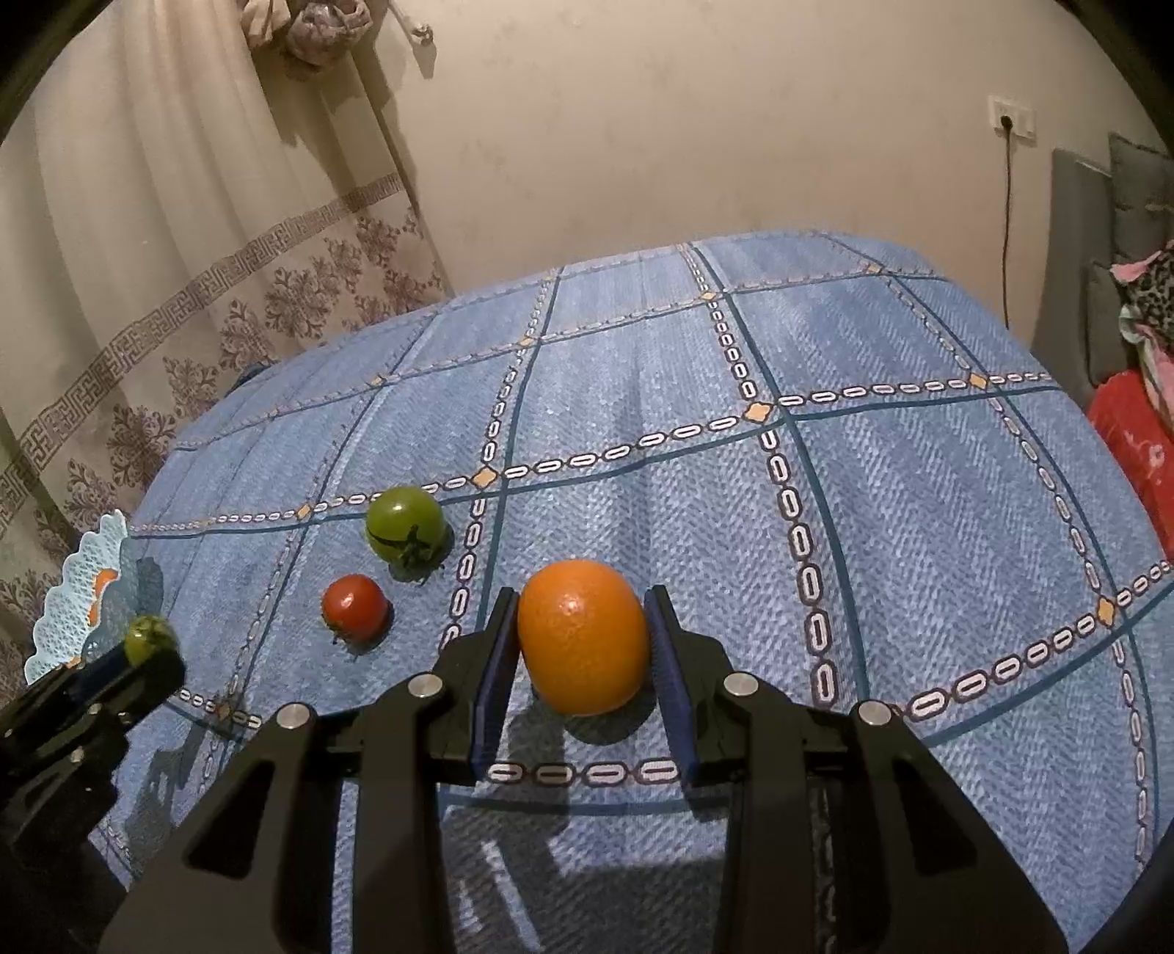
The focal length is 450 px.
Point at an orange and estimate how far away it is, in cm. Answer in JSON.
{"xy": [580, 617], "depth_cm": 9.7}
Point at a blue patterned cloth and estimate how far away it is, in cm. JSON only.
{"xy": [792, 432], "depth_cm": 16.6}
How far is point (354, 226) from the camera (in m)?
0.812
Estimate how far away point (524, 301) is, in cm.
35.9
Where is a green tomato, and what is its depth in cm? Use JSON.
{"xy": [405, 521], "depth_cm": 16.7}
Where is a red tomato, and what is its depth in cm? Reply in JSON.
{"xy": [356, 607], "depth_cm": 15.1}
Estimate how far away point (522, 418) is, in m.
0.229
